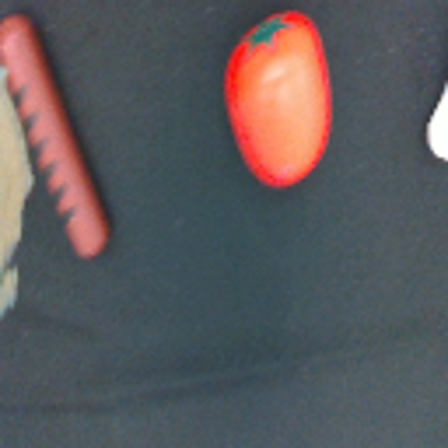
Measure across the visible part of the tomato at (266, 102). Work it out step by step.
Real size: about 5.1 cm
Edge pixels: (227, 110), (330, 90)
Size in pixels = sqrt((330 - 227)^2 + (110 - 90)^2) = 105 px
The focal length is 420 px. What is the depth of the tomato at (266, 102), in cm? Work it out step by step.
Distance = focal length * real size / size in pixels = 420 * 5.1 / 105 = 20.4 cm
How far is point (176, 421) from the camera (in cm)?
33.5
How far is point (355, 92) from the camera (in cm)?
24.9
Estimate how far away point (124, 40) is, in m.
0.24
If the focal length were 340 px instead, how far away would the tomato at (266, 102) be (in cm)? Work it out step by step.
Distance = focal length * real size / size in pixels = 340 * 5.1 / 105 = 16.5 cm
